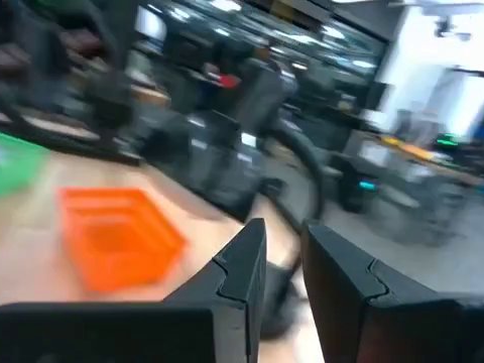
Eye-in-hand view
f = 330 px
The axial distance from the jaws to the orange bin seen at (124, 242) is 11.1 in.
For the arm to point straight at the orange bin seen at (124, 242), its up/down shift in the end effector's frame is 6.8 in down.
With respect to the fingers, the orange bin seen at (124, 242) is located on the left.
